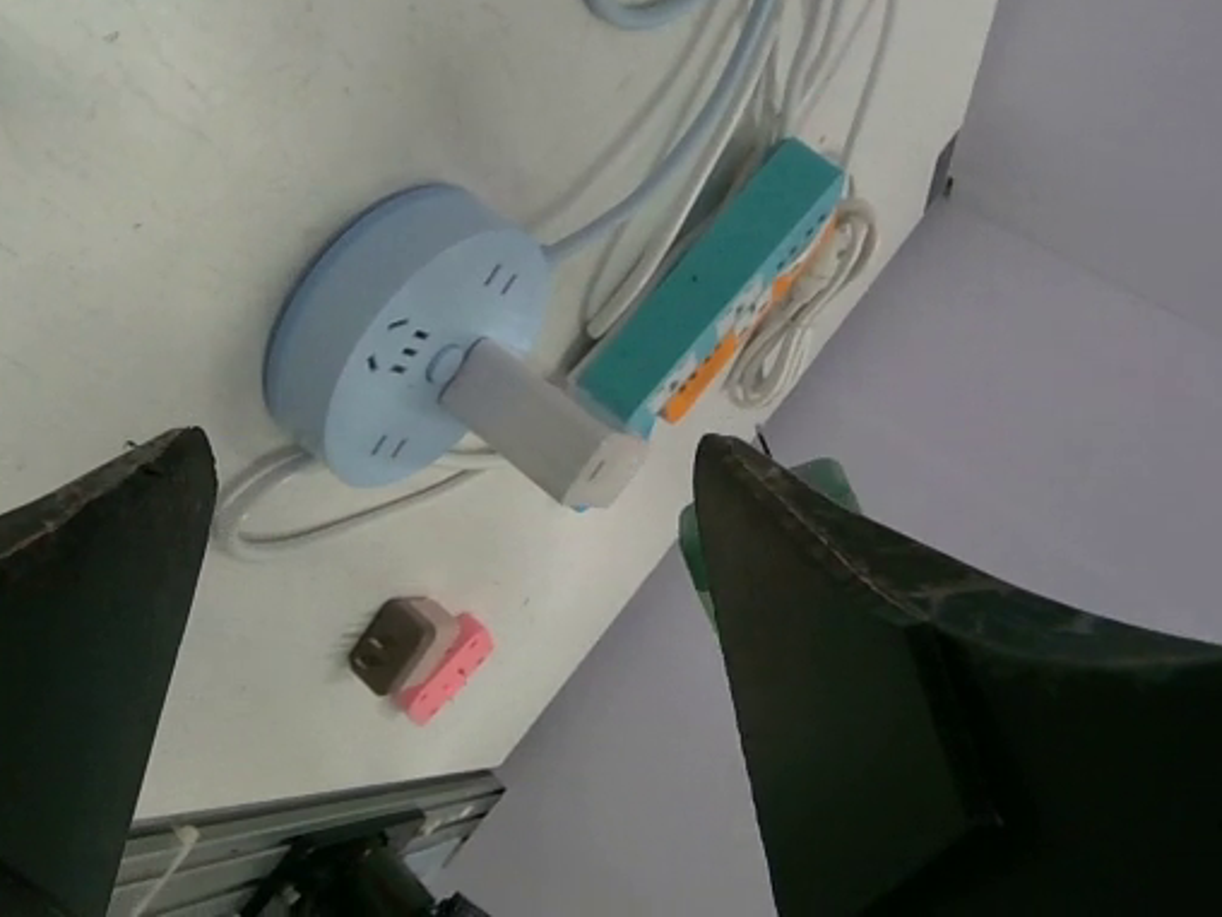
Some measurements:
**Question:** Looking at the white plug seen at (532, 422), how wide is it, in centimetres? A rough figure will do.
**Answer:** 3

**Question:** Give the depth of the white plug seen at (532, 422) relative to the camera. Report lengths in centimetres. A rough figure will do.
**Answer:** 30

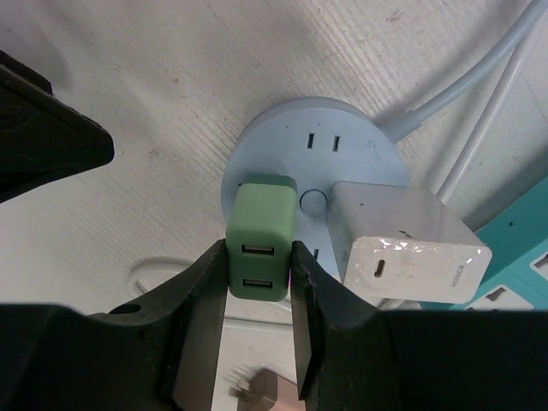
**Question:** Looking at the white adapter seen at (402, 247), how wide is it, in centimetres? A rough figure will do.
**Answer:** 6

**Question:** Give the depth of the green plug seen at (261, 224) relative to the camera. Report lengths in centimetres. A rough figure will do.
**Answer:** 13

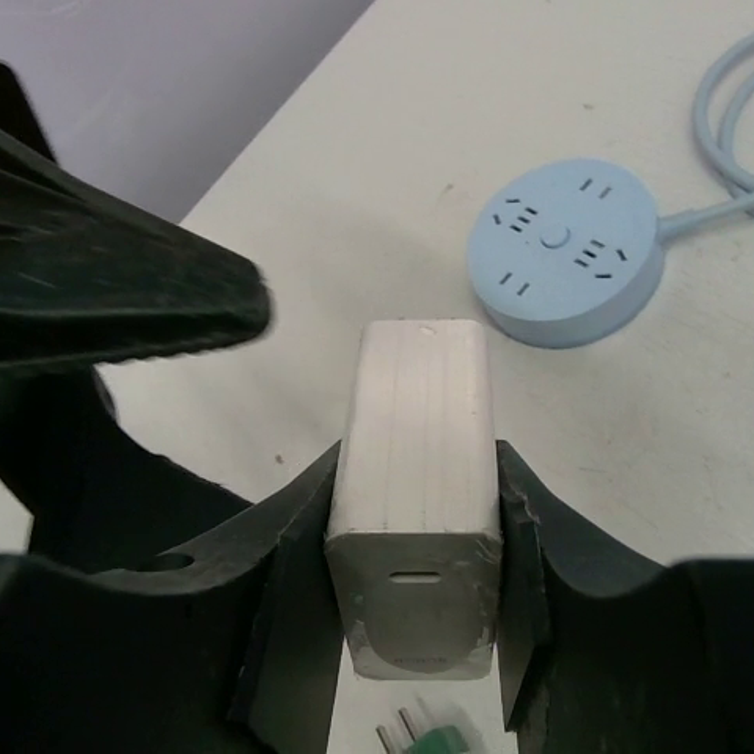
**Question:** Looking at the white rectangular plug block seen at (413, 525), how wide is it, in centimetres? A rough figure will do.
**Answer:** 3

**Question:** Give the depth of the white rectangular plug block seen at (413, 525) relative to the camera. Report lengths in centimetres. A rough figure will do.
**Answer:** 10

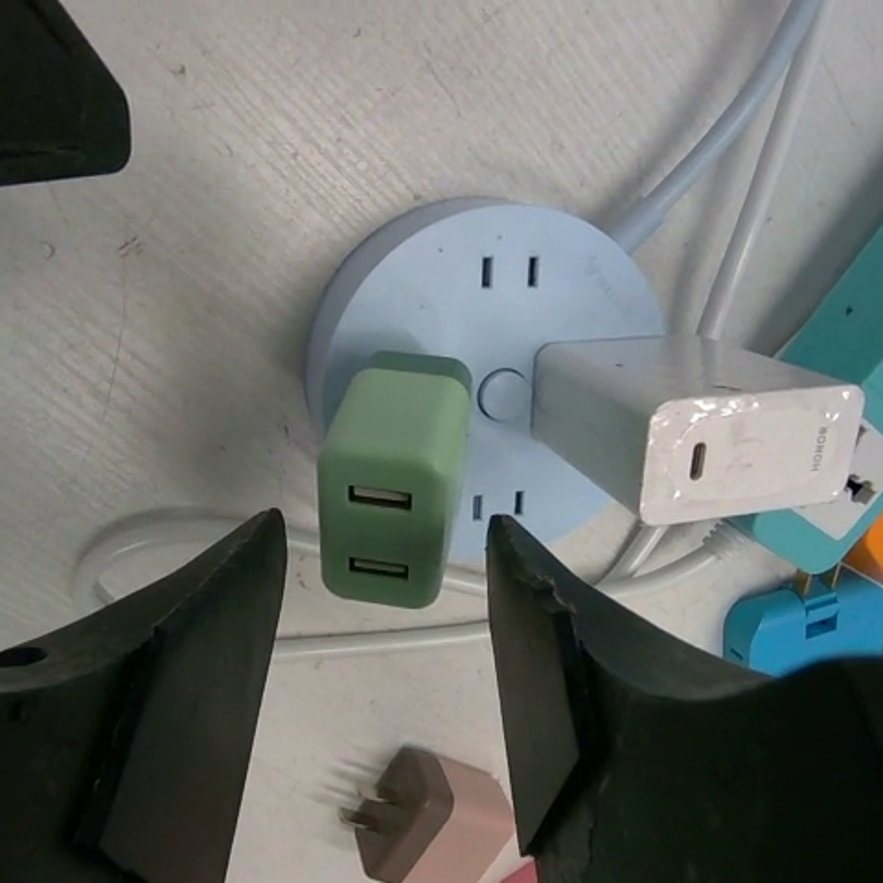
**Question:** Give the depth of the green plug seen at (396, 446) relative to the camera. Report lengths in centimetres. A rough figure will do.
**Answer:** 14

